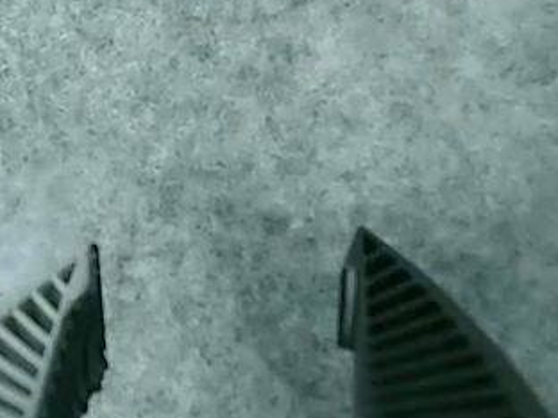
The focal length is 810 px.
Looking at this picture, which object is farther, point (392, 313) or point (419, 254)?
point (419, 254)

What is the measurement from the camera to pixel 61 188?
0.146 m

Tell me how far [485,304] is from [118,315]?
0.200 feet

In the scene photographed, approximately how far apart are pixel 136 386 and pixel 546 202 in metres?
0.074

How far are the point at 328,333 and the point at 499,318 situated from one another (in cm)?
2.7

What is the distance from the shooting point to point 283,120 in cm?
14.3

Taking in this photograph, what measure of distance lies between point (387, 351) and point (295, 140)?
5.0cm

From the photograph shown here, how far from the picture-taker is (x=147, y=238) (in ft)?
0.468

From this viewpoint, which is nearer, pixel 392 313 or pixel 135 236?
pixel 392 313

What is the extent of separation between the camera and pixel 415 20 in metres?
0.145

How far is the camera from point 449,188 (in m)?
0.140

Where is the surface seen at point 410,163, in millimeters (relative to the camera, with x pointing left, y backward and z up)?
(-22, -141, 8)

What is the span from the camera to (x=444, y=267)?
13.9cm

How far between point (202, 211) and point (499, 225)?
1.91 inches

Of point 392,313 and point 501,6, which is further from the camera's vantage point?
point 501,6

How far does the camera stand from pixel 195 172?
143mm

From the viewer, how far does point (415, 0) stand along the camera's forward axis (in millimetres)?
146

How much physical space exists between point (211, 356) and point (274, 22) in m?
0.060

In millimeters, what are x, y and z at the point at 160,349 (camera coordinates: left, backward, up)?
(20, -140, -24)

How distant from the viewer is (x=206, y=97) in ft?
0.473

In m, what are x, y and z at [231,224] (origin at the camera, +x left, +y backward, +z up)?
(0.008, -0.141, -0.003)
